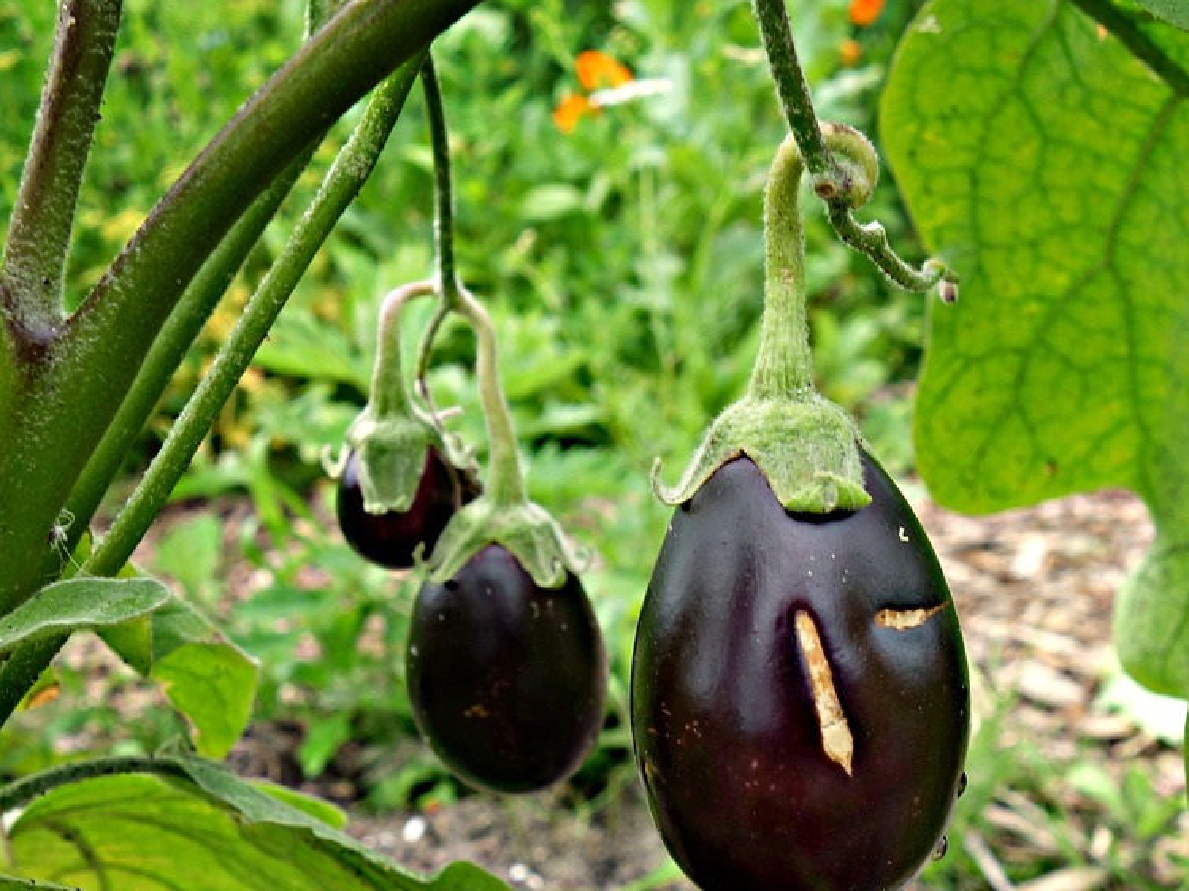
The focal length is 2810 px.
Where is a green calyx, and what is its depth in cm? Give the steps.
Location: (787, 360)
Edge pixels: (774, 493), (828, 124)
Apparent size = √((828 - 774)² + (493 - 124)²) = 373 px
Actual size ≈ 7.3 cm
Distance from the camera = focal length × actual size / apparent size = 2810 × 7.3 / 373 = 55.0 cm
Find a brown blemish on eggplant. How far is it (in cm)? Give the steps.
Location: (825, 695)
Edge pixels: (801, 609), (850, 774)
Apparent size = √((850 - 801)² + (774 - 609)²) = 172 px
Actual size ≈ 3.2 cm
Distance from the camera = focal length × actual size / apparent size = 2810 × 3.2 / 172 = 52.3 cm
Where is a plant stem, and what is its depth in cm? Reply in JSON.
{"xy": [216, 382], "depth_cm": 61.2}
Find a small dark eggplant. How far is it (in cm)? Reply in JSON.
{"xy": [799, 698], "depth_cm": 51.8}
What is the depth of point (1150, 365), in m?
0.879
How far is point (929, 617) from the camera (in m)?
0.526
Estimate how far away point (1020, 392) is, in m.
0.883
